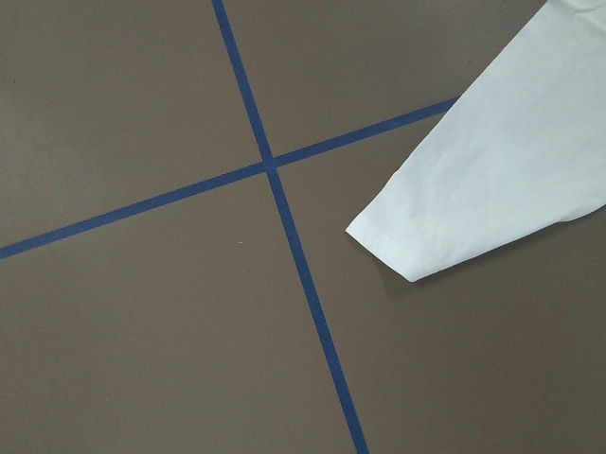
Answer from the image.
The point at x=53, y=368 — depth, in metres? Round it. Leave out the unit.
0.39
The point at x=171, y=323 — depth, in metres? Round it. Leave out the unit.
0.39
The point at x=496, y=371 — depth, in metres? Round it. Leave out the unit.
0.37
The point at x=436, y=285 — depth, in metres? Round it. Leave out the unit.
0.38
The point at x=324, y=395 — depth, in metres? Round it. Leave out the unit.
0.37
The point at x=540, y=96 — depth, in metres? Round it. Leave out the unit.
0.40
